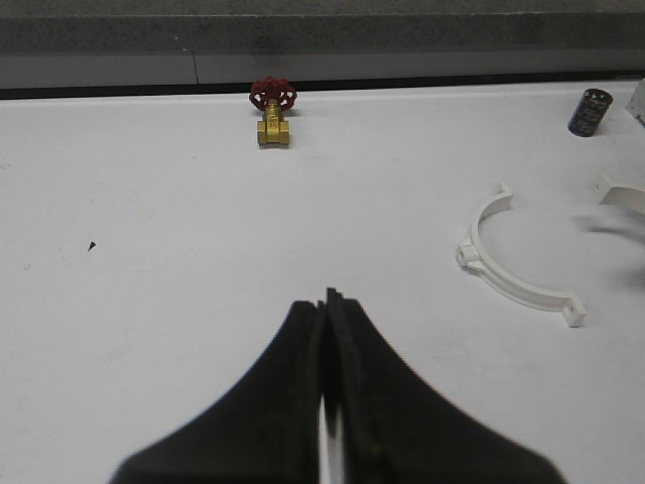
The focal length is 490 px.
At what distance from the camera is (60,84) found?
570 millimetres

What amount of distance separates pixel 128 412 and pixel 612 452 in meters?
0.323

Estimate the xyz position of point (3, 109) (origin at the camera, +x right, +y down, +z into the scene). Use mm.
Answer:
(-356, -123, 554)

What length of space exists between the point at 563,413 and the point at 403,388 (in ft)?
1.062

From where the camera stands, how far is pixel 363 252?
0.439m

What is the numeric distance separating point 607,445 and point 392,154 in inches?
12.56

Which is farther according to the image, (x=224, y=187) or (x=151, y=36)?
(x=151, y=36)

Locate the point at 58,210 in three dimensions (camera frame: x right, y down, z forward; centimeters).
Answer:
(-24.3, -0.9, 45.7)

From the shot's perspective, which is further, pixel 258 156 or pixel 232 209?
pixel 258 156

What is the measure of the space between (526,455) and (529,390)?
332 mm

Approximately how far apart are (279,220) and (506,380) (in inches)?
9.12

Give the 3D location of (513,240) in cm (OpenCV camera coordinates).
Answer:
(17.4, 1.9, 45.4)

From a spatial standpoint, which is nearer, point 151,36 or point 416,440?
point 416,440

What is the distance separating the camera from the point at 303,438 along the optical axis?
66 millimetres

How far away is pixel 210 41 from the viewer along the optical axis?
0.546 metres

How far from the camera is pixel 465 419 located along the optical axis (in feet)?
0.235

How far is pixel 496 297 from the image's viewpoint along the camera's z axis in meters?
0.410

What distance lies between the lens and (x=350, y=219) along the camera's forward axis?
0.466 metres

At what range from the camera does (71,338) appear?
371mm

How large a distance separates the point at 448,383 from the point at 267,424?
31.8 centimetres

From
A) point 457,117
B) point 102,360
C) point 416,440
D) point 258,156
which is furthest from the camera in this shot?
point 457,117

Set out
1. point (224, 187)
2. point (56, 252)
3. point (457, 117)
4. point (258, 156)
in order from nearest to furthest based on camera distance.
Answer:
point (56, 252), point (224, 187), point (258, 156), point (457, 117)

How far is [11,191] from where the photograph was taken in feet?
1.544
